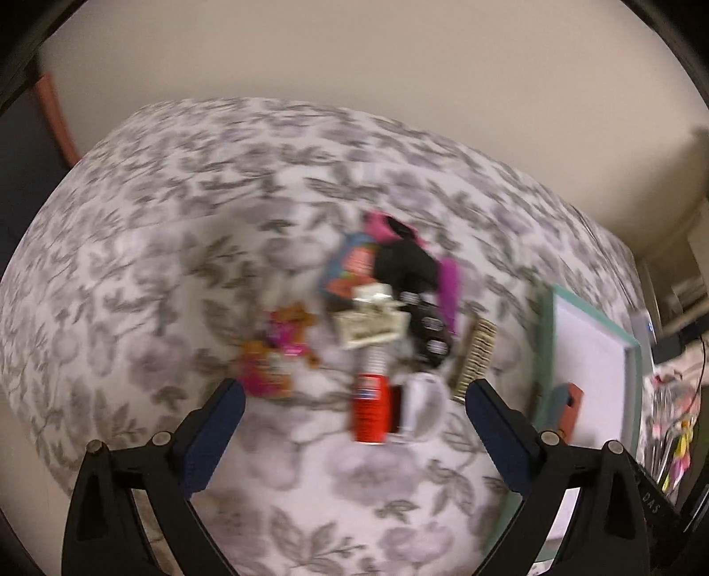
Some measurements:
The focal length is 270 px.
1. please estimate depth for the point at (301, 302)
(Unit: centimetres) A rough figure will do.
22 centimetres
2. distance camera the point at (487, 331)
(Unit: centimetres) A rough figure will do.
23 centimetres
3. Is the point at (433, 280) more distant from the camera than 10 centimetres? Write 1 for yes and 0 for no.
1
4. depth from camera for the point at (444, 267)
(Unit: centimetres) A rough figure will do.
26 centimetres
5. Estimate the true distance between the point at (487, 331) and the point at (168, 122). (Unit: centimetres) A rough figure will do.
63 centimetres
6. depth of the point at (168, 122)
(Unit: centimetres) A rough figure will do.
35 centimetres
